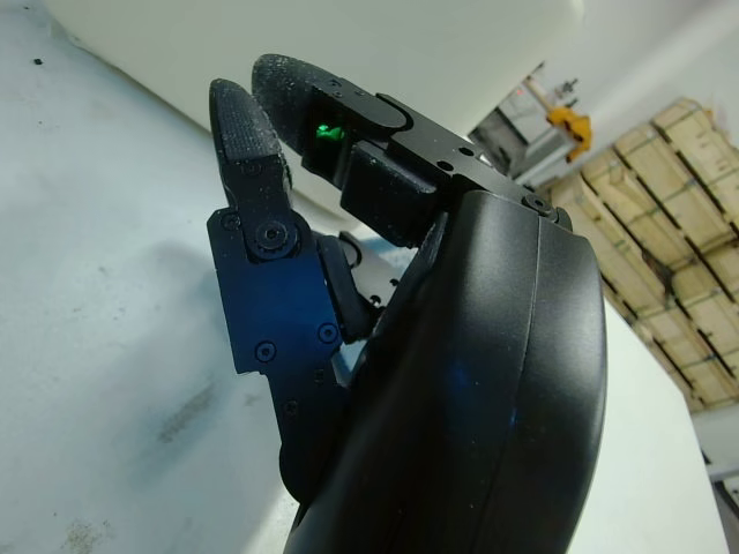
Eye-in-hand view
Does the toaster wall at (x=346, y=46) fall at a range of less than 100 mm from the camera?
No.
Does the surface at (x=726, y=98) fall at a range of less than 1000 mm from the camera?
No.
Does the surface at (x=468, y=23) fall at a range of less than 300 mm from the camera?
Yes.
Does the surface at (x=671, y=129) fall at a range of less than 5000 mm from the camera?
Yes.
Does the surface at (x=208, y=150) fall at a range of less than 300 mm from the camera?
Yes.
